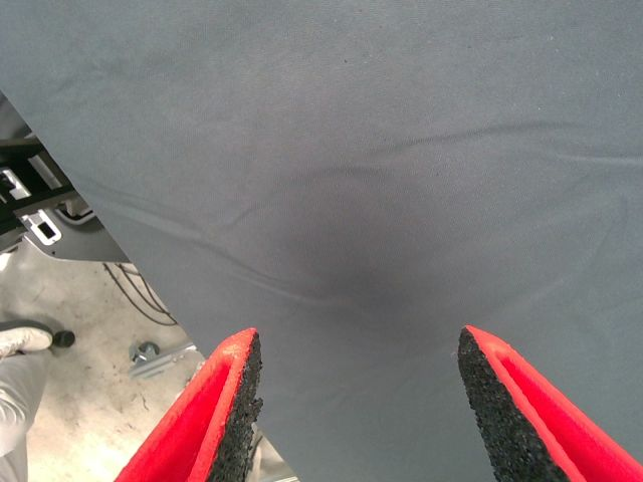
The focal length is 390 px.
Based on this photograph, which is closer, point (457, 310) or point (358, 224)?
point (358, 224)

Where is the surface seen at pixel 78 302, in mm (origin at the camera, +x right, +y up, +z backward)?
(-911, -204, -1432)

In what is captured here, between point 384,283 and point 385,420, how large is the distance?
12.6 centimetres

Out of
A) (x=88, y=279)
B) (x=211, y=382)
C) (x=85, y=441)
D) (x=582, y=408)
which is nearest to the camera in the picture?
(x=211, y=382)

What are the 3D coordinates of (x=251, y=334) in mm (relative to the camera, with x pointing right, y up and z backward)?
(-16, -20, -90)

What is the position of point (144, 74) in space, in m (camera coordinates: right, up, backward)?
(-0.102, 0.099, -0.220)

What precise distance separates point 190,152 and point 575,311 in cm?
27.5

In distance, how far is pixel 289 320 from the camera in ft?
0.923

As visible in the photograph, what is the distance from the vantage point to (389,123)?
0.221 m

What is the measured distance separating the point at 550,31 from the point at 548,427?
209 millimetres

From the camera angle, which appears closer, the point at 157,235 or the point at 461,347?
the point at 461,347

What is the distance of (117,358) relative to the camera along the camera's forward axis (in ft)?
5.016

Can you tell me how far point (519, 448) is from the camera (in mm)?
67

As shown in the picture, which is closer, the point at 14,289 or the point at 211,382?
the point at 211,382

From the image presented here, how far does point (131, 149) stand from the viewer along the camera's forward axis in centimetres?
23.8

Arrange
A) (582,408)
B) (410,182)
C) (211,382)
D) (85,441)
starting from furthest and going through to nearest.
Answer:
(85,441) → (582,408) → (410,182) → (211,382)

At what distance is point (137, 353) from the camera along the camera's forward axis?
4.751 ft

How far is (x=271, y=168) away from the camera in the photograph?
0.237 m

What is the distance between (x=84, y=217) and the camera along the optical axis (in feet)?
2.886

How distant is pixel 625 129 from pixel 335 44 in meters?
0.168

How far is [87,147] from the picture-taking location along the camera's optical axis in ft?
0.785

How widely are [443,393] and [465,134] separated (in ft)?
0.637

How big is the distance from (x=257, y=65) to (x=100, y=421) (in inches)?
76.74
